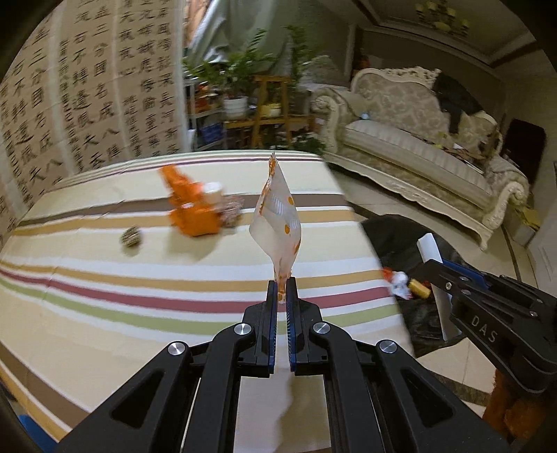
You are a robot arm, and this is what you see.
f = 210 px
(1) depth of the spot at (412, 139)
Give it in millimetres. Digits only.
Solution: 1217
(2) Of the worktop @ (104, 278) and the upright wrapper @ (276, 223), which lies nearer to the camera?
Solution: upright wrapper
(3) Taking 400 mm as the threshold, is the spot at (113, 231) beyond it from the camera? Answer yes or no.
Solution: No
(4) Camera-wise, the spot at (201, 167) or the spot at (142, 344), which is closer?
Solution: spot at (142, 344)
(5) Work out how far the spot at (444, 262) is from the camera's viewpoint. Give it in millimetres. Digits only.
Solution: 141
